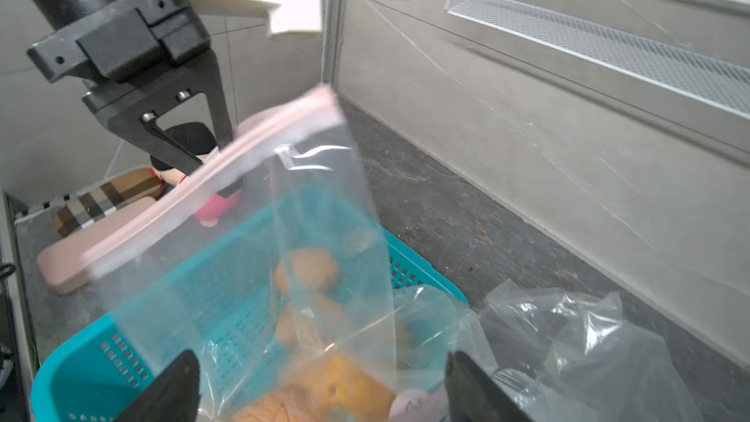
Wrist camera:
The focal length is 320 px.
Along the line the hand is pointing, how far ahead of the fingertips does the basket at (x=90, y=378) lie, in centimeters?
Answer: approx. 12.8 centimeters
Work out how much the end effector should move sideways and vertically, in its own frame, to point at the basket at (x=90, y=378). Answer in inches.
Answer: left: 8.9 inches, then down: 7.9 inches
